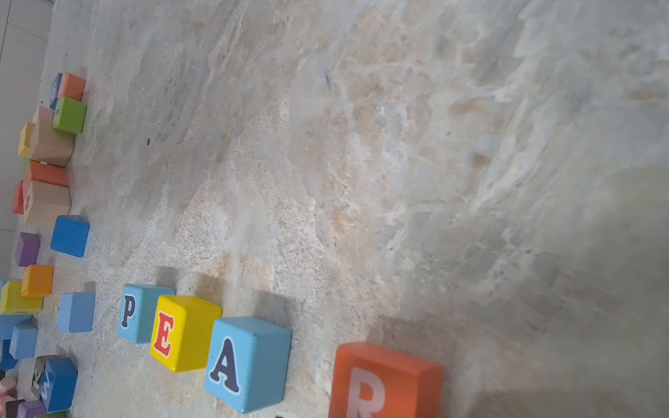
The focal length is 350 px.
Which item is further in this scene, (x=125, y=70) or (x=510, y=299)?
(x=125, y=70)

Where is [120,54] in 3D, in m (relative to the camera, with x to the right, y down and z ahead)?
(-0.198, -0.133, 0.357)

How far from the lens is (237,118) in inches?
7.98

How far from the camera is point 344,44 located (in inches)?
6.08

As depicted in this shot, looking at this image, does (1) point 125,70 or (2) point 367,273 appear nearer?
(2) point 367,273

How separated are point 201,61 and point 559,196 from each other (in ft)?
0.750

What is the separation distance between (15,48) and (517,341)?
856 millimetres

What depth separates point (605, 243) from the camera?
0.079 m

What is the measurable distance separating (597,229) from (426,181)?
50 millimetres

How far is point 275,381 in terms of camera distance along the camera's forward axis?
0.138m

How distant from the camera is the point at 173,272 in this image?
0.732 feet

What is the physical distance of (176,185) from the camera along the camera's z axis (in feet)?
0.784

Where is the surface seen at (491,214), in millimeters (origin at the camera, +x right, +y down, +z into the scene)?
(47, 2, 99)

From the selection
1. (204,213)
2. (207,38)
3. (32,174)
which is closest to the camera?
(204,213)

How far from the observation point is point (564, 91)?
92 millimetres

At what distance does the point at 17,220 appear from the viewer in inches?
25.31

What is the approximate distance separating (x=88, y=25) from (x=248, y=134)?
15.18 inches

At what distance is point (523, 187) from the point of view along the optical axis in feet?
0.309

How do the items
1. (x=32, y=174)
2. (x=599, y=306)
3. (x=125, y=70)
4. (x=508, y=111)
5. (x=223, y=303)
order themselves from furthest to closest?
(x=32, y=174), (x=125, y=70), (x=223, y=303), (x=508, y=111), (x=599, y=306)

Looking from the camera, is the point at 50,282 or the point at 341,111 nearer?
the point at 341,111

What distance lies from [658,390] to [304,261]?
0.385 feet

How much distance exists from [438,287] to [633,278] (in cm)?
5.0

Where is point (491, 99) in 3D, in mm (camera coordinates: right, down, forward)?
(49, -31, 106)
